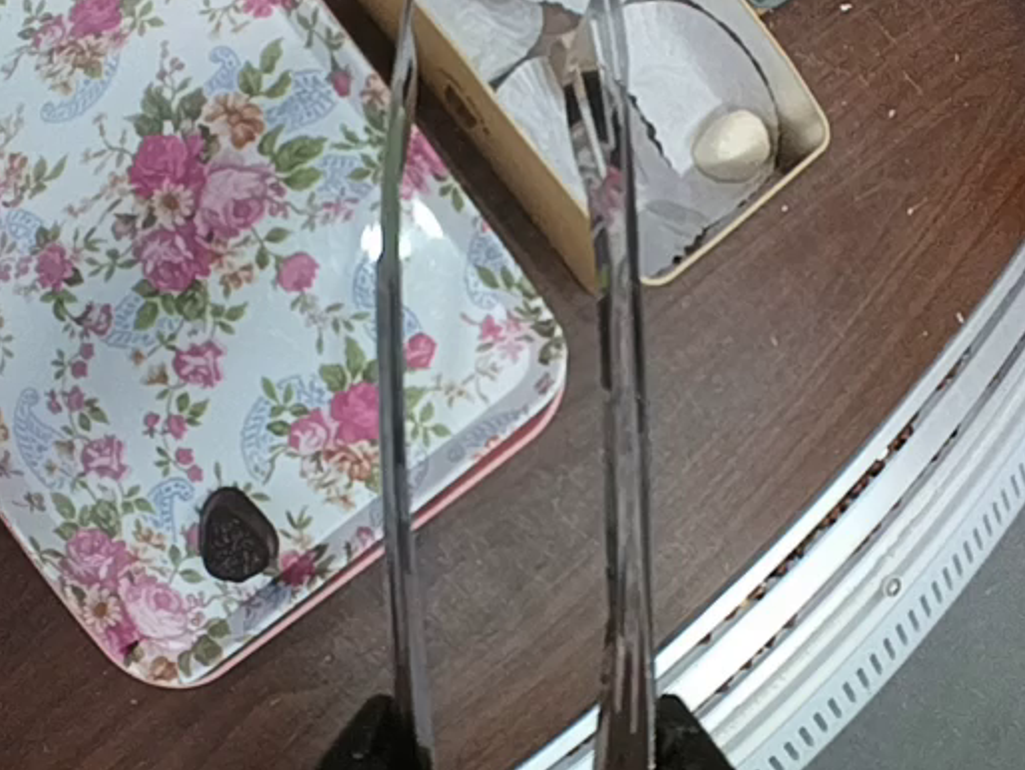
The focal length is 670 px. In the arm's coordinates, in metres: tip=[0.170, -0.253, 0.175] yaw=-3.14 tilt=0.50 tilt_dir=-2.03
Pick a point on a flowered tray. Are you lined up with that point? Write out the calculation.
Flowered tray: at (60, 240)
Spot straight below the gripper: (421, 520)
Error right in the picture ≈ -0.145 m
Error up in the picture ≈ 0.106 m
Picture right, in the arm's axes = (cos(yaw), sin(yaw)) = (cos(-3.14), sin(-3.14)) = (-1.000, -0.002)
Picture up, in the arm's axes = (-sin(yaw), cos(yaw)) = (0.002, -1.000)
Move = error right × picture right + error up × picture up = -0.145 × (-1.000, -0.002) + 0.106 × (0.002, -1.000) = (0.145, -0.106) m
Target = tip + move = (0.170, -0.253) + (0.145, -0.106) = (0.315, -0.359) m
Distance to move = √(0.145² + (-0.106)²) = 0.180 m
Lined up (within 0.02 m)? 0.180 ≥ 0.02, so no
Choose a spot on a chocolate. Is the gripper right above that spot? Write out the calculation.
Chocolate: at (234, 533)
Spot straight below the gripper: (421, 520)
Error right in the picture ≈ -0.069 m
Error up in the picture ≈ -0.001 m
Picture right, in the arm's axes = (cos(yaw), sin(yaw)) = (cos(-3.14), sin(-3.14)) = (-1.000, -0.002)
Picture up, in the arm's axes = (-sin(yaw), cos(yaw)) = (0.002, -1.000)
Move = error right × picture right + error up × picture up = -0.069 × (-1.000, -0.002) + (-0.001) × (0.002, -1.000) = (0.069, 0.001) m
Target = tip + move = (0.170, -0.253) + (0.069, 0.001) = (0.239, -0.252) m
Distance to move = √(0.069² + 0.001²) = 0.069 m
Lined up (within 0.02 m)? 0.069 ≥ 0.02, so no
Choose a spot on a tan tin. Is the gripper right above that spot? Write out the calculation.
Tan tin: at (465, 118)
Spot straight below the gripper: (421, 520)
Error right in the picture ≈ 0.012 m
Error up in the picture ≈ 0.153 m
Picture right, in the arm's axes = (cos(yaw), sin(yaw)) = (cos(-3.14), sin(-3.14)) = (-1.000, -0.002)
Picture up, in the arm's axes = (-sin(yaw), cos(yaw)) = (0.002, -1.000)
Move = error right × picture right + error up × picture up = 0.012 × (-1.000, -0.002) + 0.153 × (0.002, -1.000) = (-0.012, -0.153) m
Target = tip + move = (0.170, -0.253) + (-0.012, -0.153) = (0.158, -0.406) m
Distance to move = √((-0.012)² + (-0.153)²) = 0.153 m
Lined up (within 0.02 m)? 0.153 ≥ 0.02, so no
